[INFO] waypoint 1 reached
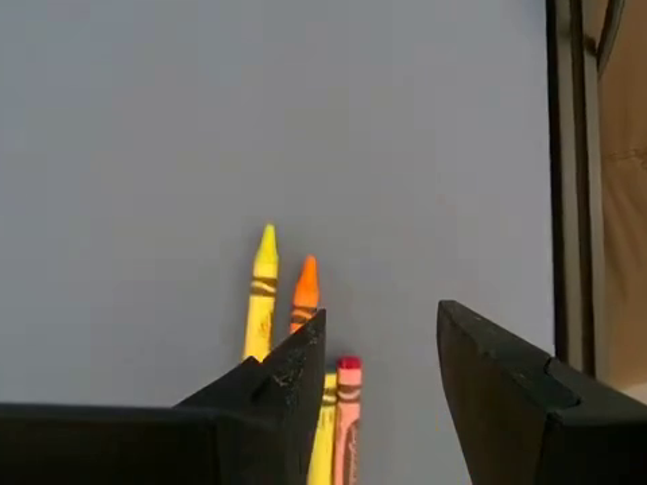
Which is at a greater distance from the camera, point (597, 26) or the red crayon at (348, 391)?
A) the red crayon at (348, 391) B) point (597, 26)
B
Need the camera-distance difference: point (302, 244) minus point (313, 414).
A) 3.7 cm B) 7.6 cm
B
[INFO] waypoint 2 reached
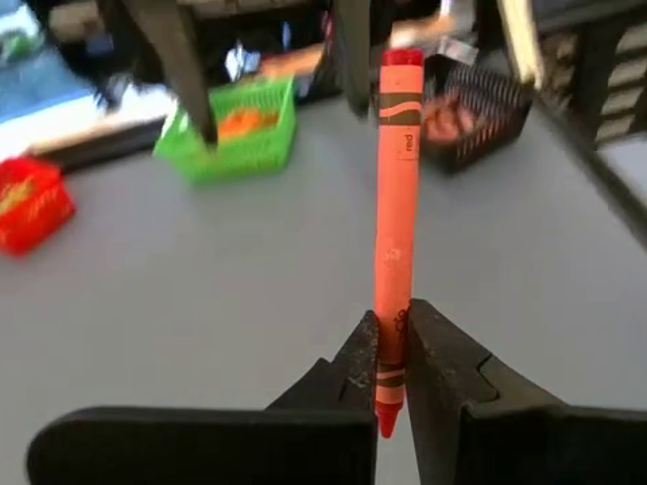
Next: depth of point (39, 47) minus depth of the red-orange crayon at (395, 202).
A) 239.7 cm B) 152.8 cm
B
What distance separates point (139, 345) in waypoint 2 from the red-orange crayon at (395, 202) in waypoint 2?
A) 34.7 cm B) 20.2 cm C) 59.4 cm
A
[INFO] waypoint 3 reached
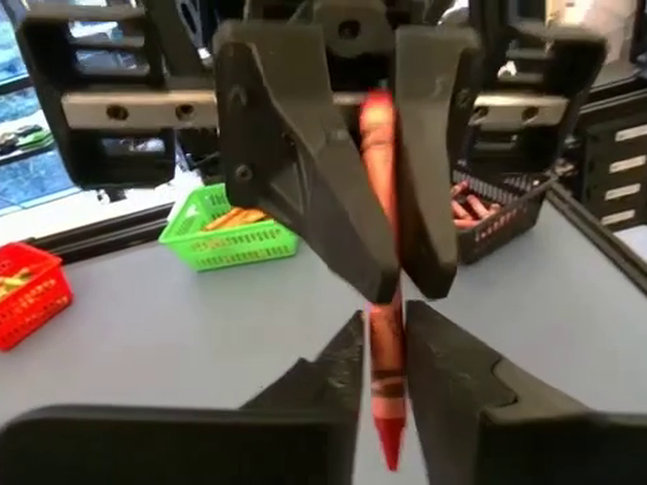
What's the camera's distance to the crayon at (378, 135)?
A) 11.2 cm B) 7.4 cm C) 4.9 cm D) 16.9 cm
A
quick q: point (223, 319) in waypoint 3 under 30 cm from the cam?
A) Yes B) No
B
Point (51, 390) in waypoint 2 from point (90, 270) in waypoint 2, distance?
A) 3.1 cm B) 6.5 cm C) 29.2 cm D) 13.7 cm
D
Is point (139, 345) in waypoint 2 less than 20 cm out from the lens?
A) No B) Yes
A
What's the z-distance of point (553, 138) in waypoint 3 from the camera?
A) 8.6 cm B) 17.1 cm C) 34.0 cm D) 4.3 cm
B
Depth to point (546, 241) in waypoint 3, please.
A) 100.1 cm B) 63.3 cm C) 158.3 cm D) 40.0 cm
D
